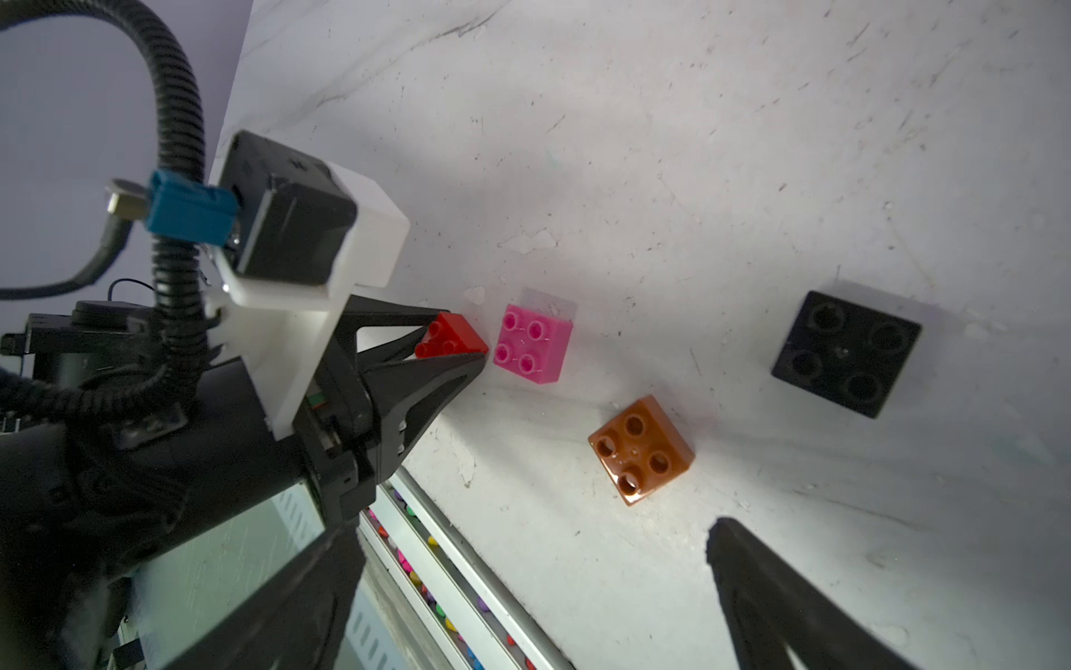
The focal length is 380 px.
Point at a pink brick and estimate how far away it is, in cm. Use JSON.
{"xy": [532, 344], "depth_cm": 19.1}
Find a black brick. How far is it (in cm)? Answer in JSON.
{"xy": [844, 354], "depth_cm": 12.6}
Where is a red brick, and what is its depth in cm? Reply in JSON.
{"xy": [451, 338], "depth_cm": 21.7}
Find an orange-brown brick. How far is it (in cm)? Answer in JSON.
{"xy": [640, 449], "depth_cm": 16.0}
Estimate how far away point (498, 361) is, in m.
0.196
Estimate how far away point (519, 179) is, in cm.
22.4
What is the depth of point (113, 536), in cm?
11.4
